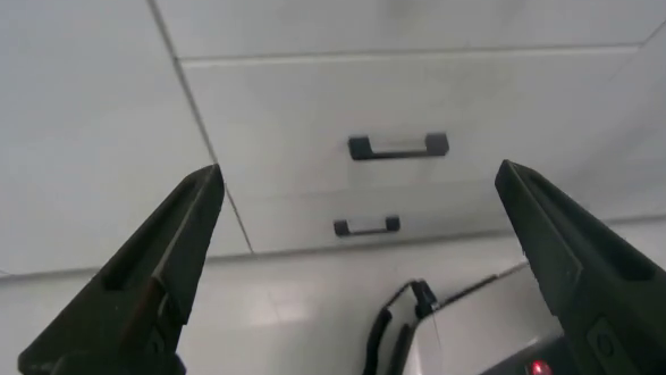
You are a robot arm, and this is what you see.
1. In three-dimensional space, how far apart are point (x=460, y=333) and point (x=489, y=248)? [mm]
Around 371 millimeters.
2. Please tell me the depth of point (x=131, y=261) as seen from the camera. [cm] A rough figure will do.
Approximately 9 centimeters.
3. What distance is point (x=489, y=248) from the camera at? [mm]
Its depth is about 774 millimeters.
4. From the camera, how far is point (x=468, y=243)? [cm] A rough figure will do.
That's 78 centimeters.
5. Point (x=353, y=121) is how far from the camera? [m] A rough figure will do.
Somewhere near 0.38 meters.
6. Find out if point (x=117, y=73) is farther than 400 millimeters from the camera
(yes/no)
No.
